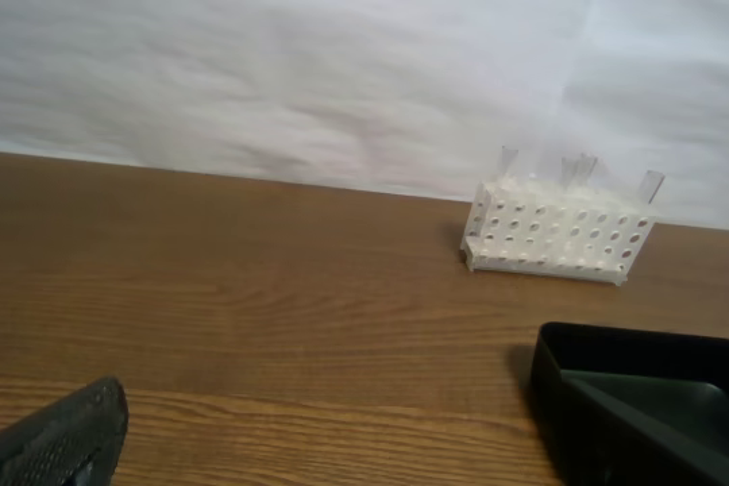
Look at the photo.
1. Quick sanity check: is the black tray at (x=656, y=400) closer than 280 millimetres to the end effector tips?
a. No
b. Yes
a
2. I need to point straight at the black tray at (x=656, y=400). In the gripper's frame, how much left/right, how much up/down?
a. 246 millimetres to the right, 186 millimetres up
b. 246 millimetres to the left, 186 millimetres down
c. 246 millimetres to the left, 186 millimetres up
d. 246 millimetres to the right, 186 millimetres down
d
